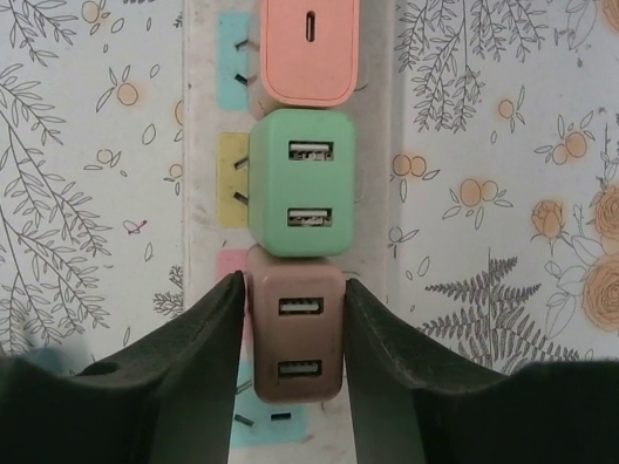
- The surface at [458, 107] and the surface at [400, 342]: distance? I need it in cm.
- Looks like 15.4 centimetres.
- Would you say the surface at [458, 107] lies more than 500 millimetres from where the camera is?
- No
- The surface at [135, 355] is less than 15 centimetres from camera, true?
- Yes
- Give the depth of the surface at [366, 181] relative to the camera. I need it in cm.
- 20.7 centimetres or so.
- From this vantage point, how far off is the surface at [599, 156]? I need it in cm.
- Roughly 23.2 centimetres from the viewpoint.
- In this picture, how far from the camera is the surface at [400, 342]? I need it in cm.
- Looks like 9.1 centimetres.
